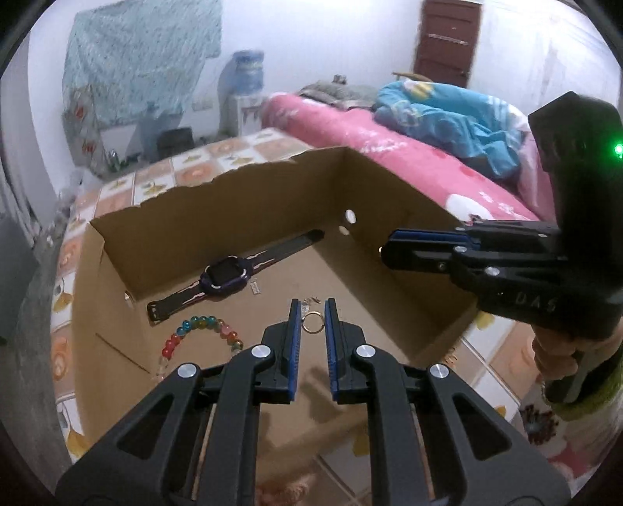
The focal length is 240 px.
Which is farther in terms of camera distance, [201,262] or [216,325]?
[201,262]

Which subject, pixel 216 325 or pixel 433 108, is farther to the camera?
pixel 433 108

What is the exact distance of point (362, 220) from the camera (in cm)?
29.4

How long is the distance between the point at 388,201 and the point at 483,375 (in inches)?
9.03

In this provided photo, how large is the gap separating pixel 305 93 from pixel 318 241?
0.722 meters

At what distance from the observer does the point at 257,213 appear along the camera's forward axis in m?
0.259

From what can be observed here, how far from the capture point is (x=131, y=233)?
179 millimetres

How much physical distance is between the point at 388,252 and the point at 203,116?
205.9 centimetres

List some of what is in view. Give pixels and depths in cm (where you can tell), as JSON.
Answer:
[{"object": "small gold ring", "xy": [312, 323]}, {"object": "coloured bead bracelet", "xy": [203, 331]}, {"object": "tile-patterned cloth", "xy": [195, 164], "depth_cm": 45.7}, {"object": "dark purple watch", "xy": [226, 274], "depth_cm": 24.4}, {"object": "open cardboard box", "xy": [234, 202], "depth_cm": 23.4}, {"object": "pink bed", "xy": [389, 156], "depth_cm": 45.9}]

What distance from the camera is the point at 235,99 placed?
151.8 cm

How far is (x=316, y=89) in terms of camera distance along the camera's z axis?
745mm

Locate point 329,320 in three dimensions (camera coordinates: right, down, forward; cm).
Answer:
(0.7, 3.3, 10.6)

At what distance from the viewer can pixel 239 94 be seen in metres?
1.522

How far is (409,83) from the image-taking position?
675mm

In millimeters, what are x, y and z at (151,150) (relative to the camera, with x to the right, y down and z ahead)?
(-1309, -787, 1489)

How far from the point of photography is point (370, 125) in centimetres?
61.0

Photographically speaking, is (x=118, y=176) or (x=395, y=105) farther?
(x=118, y=176)

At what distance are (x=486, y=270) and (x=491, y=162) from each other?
0.607 m
